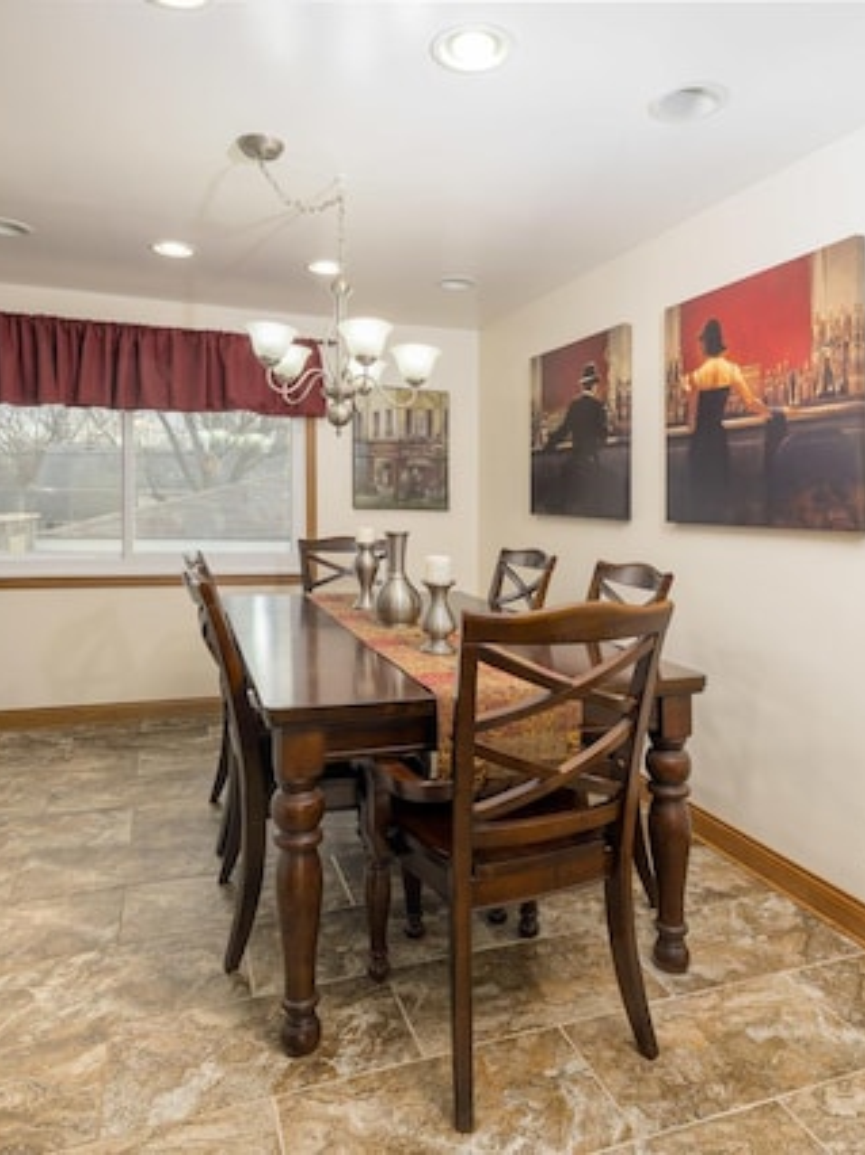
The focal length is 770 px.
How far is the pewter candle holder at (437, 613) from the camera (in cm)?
219.5
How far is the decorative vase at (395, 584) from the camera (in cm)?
252.1
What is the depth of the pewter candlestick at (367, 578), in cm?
290.0
